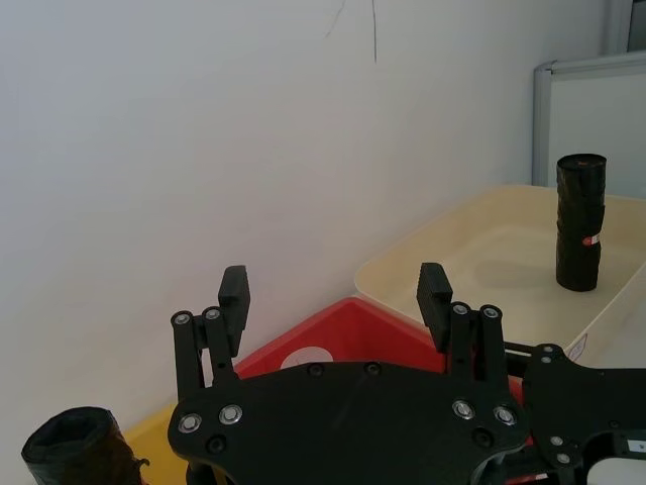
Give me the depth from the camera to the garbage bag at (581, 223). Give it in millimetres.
~429mm.
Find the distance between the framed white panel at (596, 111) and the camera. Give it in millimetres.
~689mm.
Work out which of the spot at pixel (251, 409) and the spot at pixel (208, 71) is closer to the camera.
The spot at pixel (251, 409).
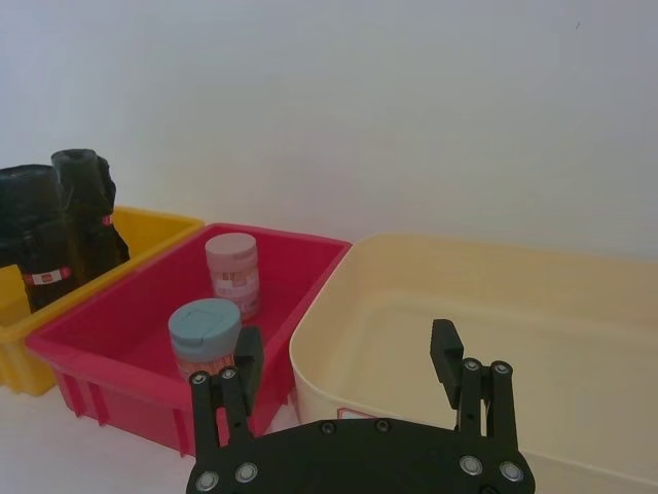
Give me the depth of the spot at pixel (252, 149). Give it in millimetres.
~516mm.
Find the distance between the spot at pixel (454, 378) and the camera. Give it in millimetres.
~146mm.
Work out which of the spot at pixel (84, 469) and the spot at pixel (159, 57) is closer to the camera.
The spot at pixel (84, 469).
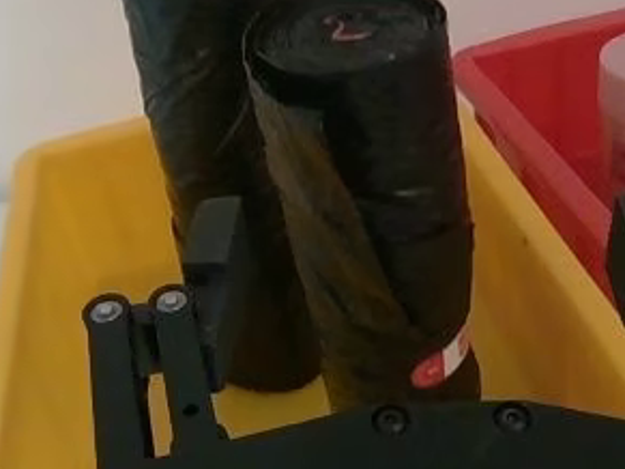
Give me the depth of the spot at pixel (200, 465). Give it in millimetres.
~117mm.
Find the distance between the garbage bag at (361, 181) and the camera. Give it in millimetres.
~180mm.
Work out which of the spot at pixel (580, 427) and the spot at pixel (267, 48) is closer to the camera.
The spot at pixel (580, 427).
